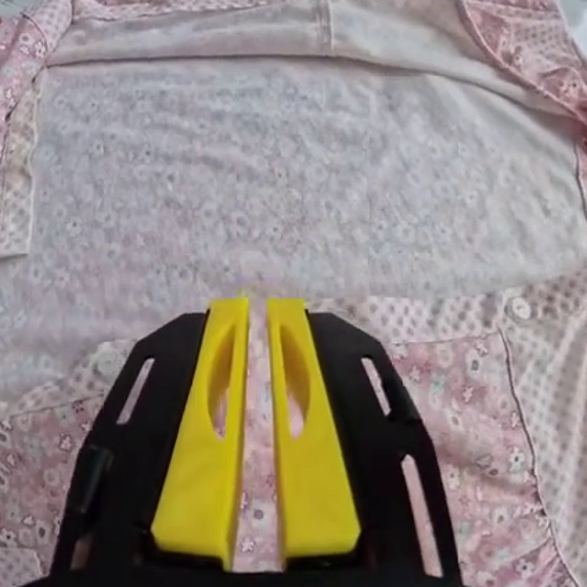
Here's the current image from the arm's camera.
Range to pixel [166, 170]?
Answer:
Around 199 mm.
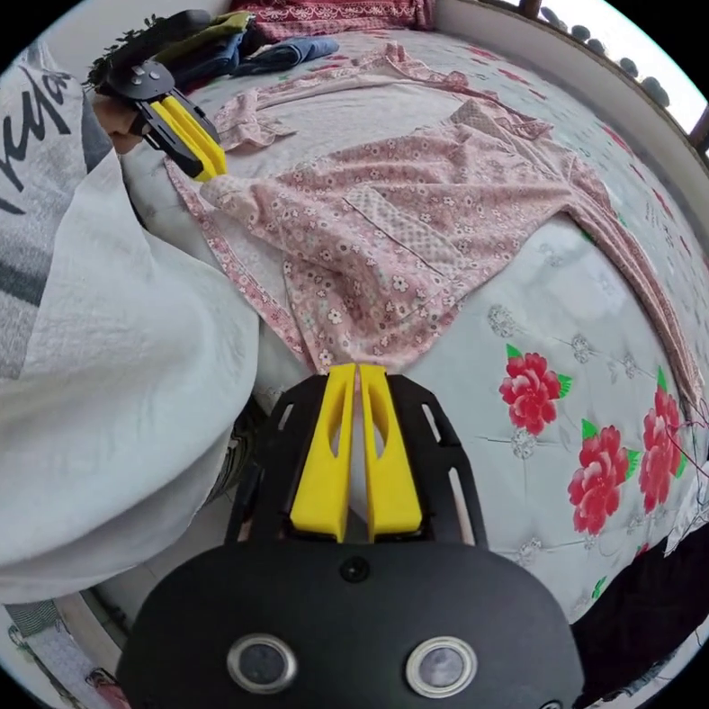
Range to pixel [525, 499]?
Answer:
Around 156 mm.
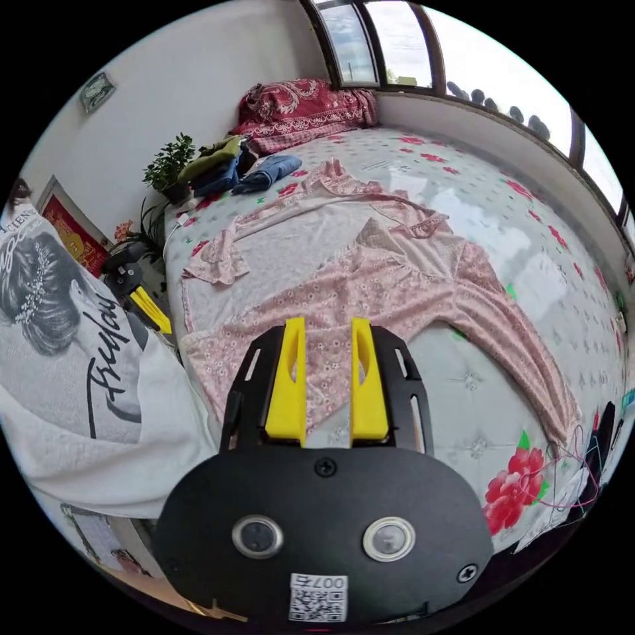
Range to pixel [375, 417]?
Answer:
Around 62 mm.
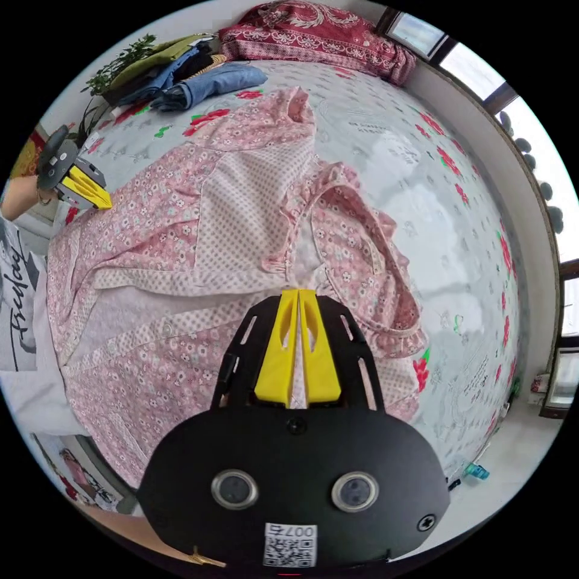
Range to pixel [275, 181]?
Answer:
Around 177 mm.
